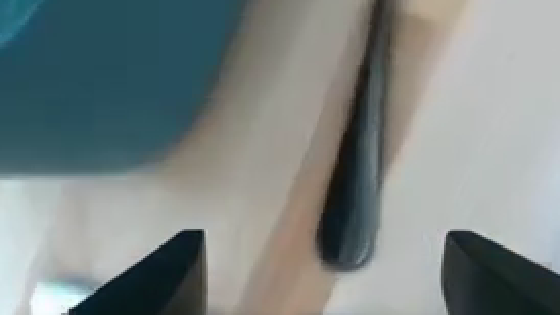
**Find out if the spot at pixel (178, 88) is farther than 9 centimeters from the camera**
yes

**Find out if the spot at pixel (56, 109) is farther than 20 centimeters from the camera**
no

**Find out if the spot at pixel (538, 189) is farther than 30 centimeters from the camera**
no

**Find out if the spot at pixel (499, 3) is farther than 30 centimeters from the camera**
no

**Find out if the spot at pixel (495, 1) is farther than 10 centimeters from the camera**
yes

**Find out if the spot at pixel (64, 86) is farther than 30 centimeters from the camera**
no

